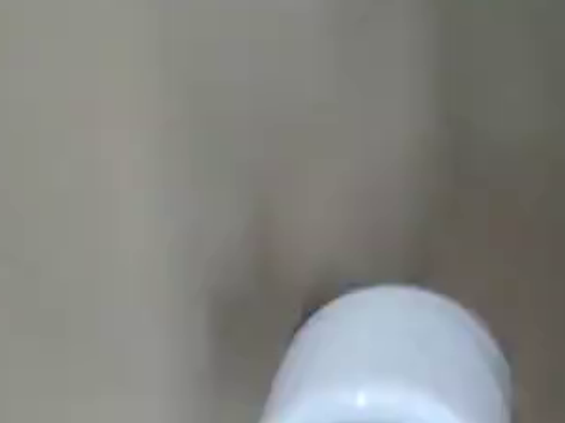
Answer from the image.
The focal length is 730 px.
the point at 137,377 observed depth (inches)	9.5
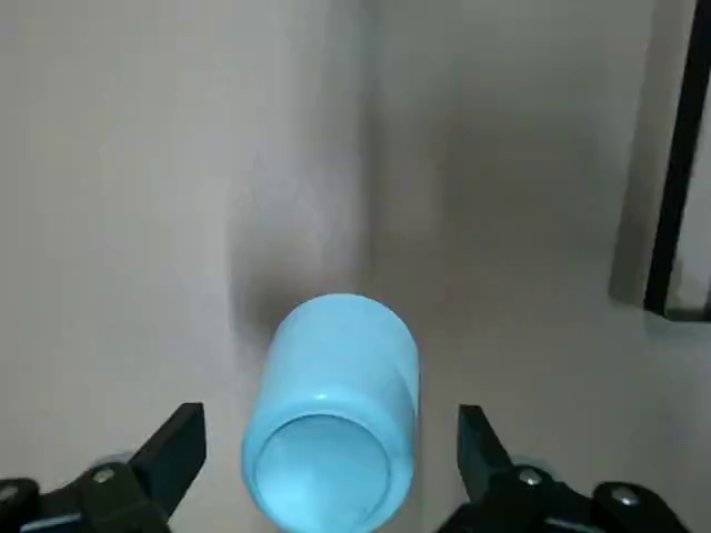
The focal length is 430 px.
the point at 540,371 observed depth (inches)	8.2
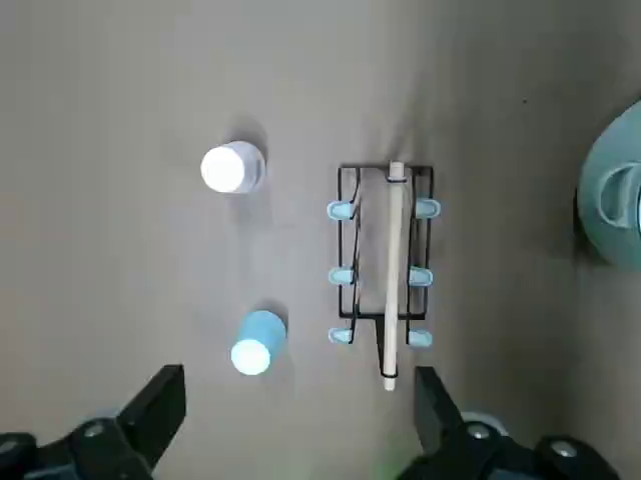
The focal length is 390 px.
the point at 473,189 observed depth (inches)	21.6
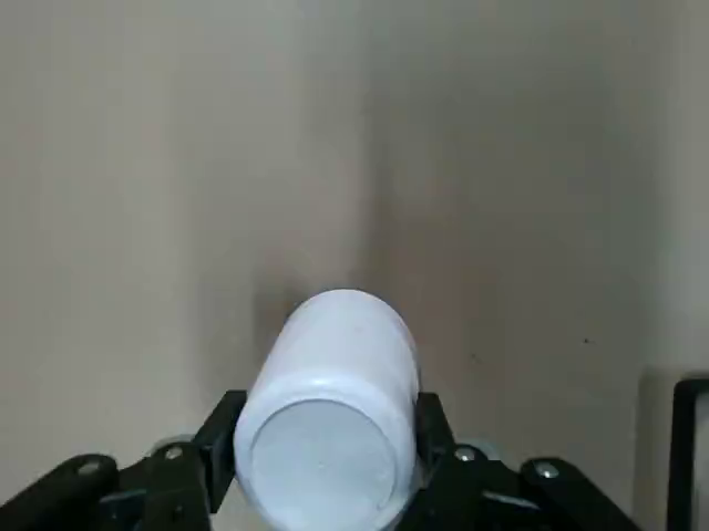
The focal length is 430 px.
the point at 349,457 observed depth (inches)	4.9
